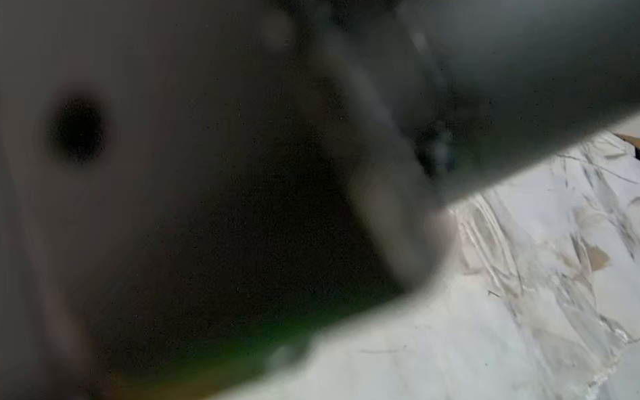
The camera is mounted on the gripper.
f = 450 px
Q1. Depth check: is the surface at (x=316, y=372) in front of the surface at (x=458, y=380) from the camera's point of view? Reply YES or NO.
A1. YES

Q2. Roughly how far is the surface at (x=559, y=396) from the surface at (x=547, y=216) in the actual scene? Measure in millimetres.
A2. The distance from the surface at (x=559, y=396) to the surface at (x=547, y=216) is 108 mm.

Q3. Tell me the distance from the viewpoint to the surface at (x=568, y=350). Measure in millimetres.
A3. The distance from the camera to the surface at (x=568, y=350) is 308 mm.

Q4. Let me know the depth of the surface at (x=538, y=378). Measure in millimetres.
A4. Looking through the camera, the surface at (x=538, y=378) is about 289 mm away.

Q5. Give the depth of the surface at (x=547, y=216) relative to the camera. Measure in millimetres.
A5. Judging by eye, the surface at (x=547, y=216) is 347 mm from the camera.

